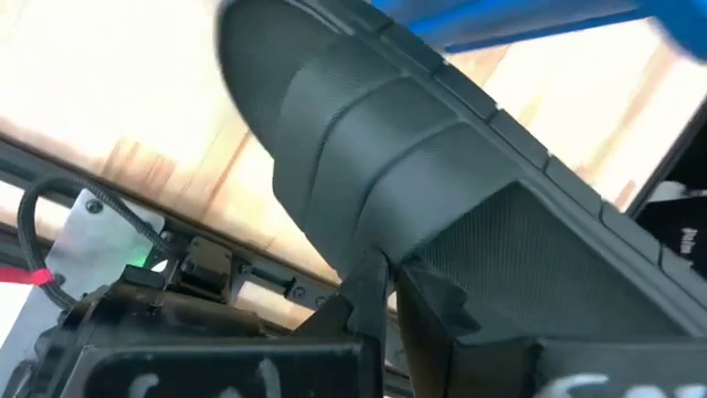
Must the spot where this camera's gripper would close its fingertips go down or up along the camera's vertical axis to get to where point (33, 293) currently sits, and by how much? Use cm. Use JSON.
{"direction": "down", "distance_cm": 3.9}

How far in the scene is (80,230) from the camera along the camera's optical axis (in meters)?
0.227

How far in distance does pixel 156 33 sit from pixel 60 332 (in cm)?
18.7

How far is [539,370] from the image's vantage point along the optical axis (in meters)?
0.035

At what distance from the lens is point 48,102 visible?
0.223 metres

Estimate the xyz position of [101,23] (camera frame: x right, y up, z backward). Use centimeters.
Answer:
(-15.8, 11.1, -21.9)

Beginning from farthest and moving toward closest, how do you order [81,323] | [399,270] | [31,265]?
[31,265] → [81,323] → [399,270]

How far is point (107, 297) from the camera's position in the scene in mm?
133

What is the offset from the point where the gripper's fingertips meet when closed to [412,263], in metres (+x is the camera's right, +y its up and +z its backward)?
(0.004, 0.003, 0.016)

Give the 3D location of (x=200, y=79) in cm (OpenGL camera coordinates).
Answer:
(-10.7, 8.5, -24.4)

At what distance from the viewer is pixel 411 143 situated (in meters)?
0.111

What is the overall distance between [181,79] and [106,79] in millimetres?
45

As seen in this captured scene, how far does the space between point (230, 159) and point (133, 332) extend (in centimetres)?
15.6

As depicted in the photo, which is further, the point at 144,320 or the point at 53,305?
the point at 53,305

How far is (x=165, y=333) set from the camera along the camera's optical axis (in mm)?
135

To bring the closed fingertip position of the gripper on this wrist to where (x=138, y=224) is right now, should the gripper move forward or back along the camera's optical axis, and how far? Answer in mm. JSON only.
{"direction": "forward", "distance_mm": 117}

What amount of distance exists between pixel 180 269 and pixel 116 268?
7.2cm

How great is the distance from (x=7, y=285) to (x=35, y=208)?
53 mm

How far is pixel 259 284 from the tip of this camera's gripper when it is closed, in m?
0.195

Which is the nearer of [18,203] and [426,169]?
[426,169]

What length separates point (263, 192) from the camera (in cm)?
27.8

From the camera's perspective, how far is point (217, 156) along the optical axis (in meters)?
0.261

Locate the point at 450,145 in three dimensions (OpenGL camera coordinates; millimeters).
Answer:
(29, 18, -112)

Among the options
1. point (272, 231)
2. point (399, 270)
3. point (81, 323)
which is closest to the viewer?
point (399, 270)

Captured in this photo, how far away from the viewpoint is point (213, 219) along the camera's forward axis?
10.82 inches

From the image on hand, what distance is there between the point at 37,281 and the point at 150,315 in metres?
0.130

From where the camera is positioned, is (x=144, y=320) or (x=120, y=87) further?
(x=120, y=87)
